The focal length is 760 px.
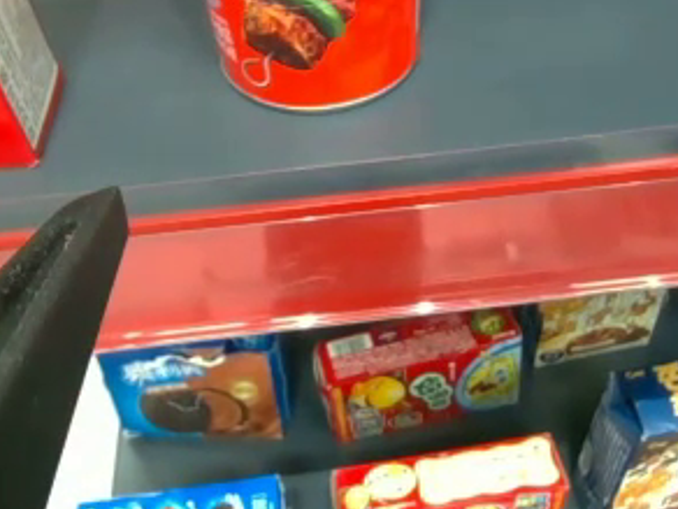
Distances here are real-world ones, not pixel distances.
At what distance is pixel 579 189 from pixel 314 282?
0.259 feet

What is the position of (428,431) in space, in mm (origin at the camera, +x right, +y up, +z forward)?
(68, -134, 573)

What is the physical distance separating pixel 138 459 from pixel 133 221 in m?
0.412

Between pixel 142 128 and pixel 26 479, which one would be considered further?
pixel 142 128

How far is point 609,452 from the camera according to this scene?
460 mm

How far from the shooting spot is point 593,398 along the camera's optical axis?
57.2 cm

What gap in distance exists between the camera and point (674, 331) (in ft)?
1.918

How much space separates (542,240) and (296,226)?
0.232 ft

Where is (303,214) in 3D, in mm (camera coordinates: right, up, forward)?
(-10, 11, 210)

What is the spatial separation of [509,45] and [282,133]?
8.2 cm

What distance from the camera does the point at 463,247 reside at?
21.7 cm

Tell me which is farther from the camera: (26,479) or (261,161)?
(261,161)

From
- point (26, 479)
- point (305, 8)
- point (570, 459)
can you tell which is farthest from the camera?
point (570, 459)

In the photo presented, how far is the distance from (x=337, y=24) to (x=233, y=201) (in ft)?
0.186

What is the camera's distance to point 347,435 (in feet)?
1.876

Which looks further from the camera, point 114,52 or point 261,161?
point 114,52

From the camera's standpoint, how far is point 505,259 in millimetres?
220

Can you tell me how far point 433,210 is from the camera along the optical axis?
21.1cm

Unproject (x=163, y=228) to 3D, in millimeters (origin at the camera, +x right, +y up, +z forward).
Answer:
(-48, 7, 210)

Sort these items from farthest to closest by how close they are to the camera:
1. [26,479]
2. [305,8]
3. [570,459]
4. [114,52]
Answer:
[570,459] > [114,52] > [305,8] > [26,479]

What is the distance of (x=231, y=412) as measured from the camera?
0.567 meters

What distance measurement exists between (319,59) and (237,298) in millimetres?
72

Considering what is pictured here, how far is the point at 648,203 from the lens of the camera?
0.213 meters
